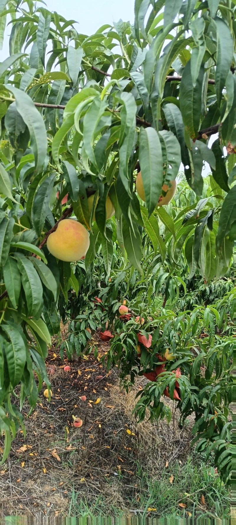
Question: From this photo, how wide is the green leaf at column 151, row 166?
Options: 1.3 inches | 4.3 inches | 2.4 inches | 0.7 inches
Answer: 1.3 inches

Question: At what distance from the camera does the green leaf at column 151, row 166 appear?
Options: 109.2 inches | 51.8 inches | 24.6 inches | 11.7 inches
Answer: 24.6 inches

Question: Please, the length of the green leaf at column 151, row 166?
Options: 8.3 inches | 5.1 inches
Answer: 5.1 inches

